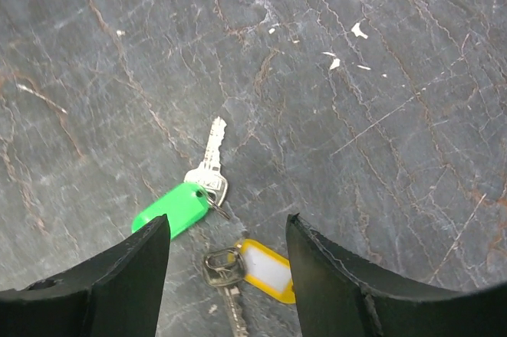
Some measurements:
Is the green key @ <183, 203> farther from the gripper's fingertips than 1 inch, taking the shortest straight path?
yes
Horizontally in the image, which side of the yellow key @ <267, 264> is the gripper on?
left
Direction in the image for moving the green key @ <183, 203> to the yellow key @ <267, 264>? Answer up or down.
down
